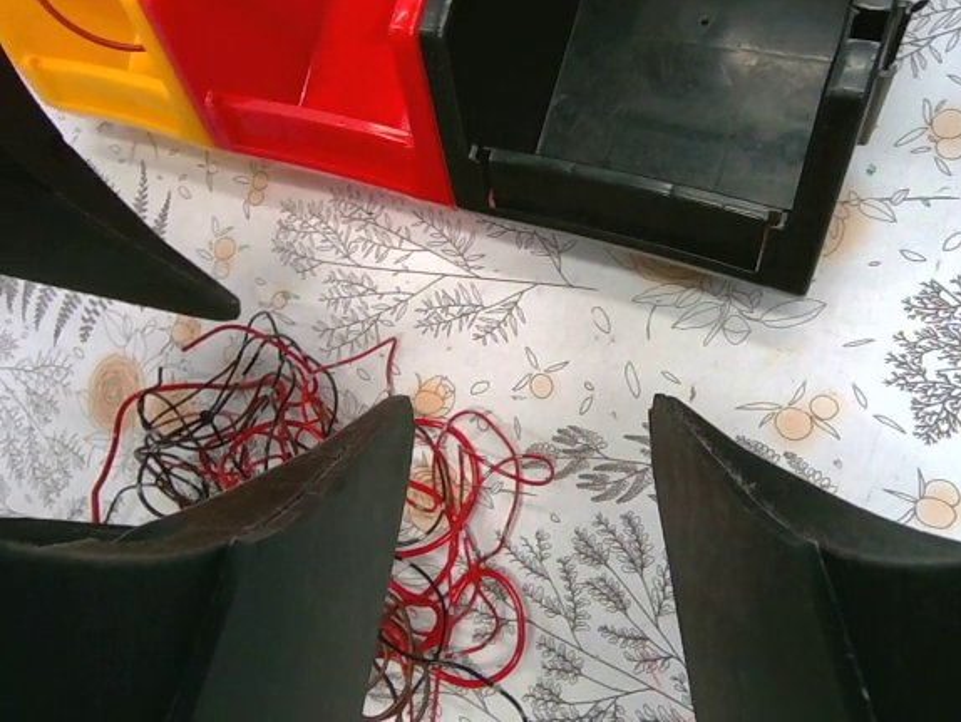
Question: Which lateral direction should the end effector move to get clear of the black plastic bin near (660, 86)?
Answer: left

Question: Moving the black plastic bin near (660, 86) horizontally to reach the yellow bin near (79, 76): right or left?
Answer: left

Question: With a reach of 0.1 m from the fingertips, would the gripper be unable to touch the red plastic bin near (285, 19) without moving the arm? Yes or no?
Answer: yes

